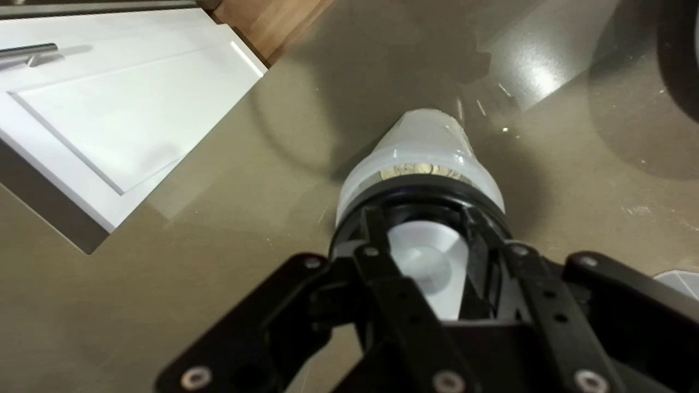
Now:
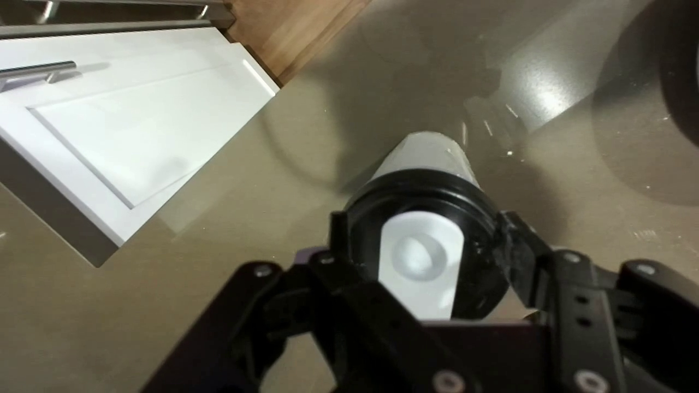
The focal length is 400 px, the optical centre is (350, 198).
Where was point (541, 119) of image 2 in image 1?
[536, 95]
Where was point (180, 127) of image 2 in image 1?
[168, 111]
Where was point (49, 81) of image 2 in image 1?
[30, 64]
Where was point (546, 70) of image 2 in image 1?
[542, 43]
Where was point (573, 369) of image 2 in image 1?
on the gripper
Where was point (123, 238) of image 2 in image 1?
[114, 224]
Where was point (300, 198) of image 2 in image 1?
[293, 180]
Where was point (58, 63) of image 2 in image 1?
[39, 45]
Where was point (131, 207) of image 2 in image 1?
[121, 193]
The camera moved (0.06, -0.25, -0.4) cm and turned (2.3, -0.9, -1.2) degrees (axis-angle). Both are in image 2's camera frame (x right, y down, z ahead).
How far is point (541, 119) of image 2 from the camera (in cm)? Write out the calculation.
In image 1: (536, 95)
Lens distortion: small
With the camera's turn undone = (536, 95) rotated by (-2.3, 0.9, 1.2) degrees = (544, 115)
Shift in y = 115 - 119 = -4 px, too small to triangulate
Depth: about 30.7 cm
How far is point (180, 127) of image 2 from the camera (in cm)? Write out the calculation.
In image 1: (168, 111)
Lens distortion: small
With the camera's turn undone = (168, 111) rotated by (-2.3, 0.9, 1.2) degrees = (179, 125)
Shift in y = 125 - 127 = -2 px, too small to triangulate
Depth: about 63.5 cm
